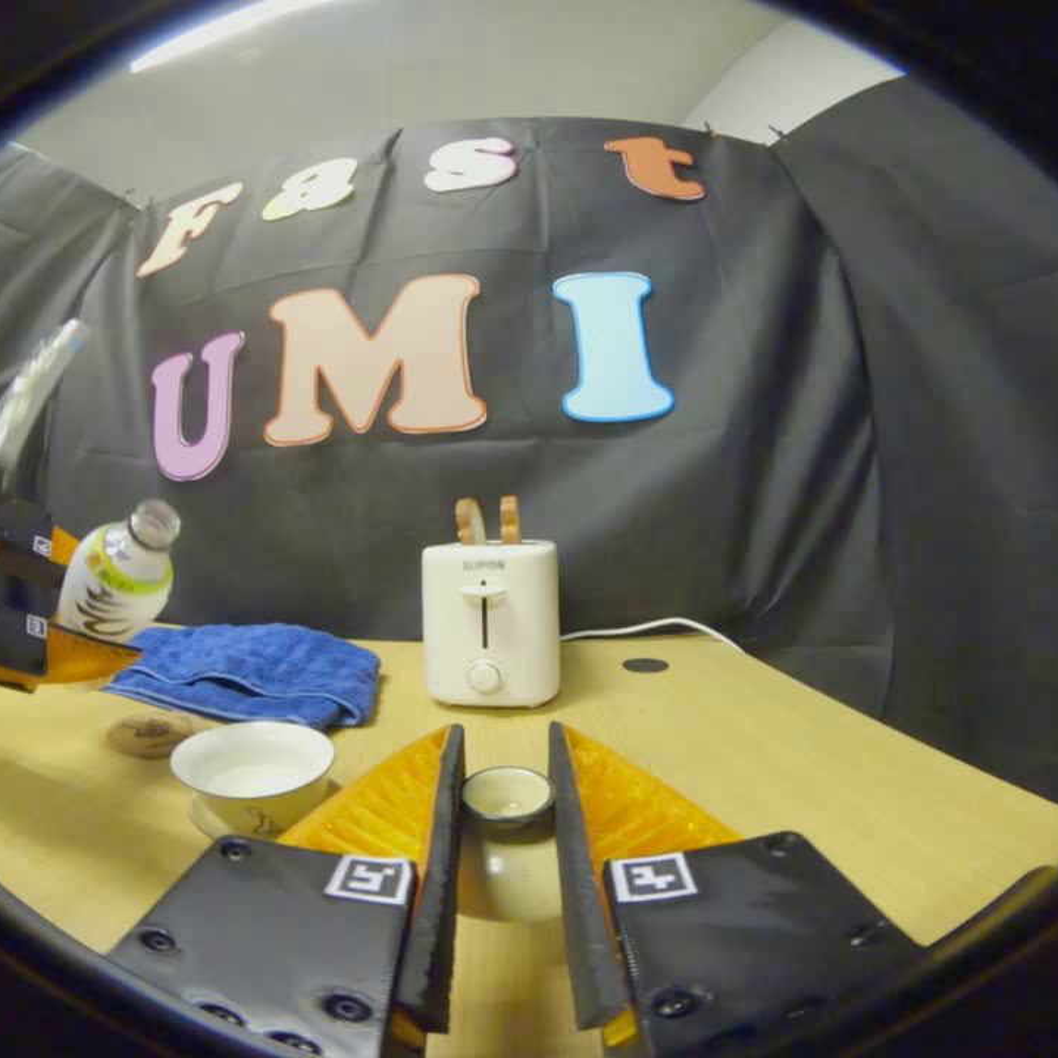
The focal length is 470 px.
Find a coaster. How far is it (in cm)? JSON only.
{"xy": [144, 733], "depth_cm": 27.4}
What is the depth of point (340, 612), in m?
0.82
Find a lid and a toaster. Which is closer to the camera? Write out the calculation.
Lid: at (506, 844), depth: about 10.7 cm
Toaster: at (491, 620), depth: about 45.0 cm
Comparison: 10.7 < 45.0
Answer: lid
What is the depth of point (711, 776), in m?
0.28
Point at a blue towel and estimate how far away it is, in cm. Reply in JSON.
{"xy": [253, 670], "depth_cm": 41.3}
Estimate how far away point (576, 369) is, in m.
0.77
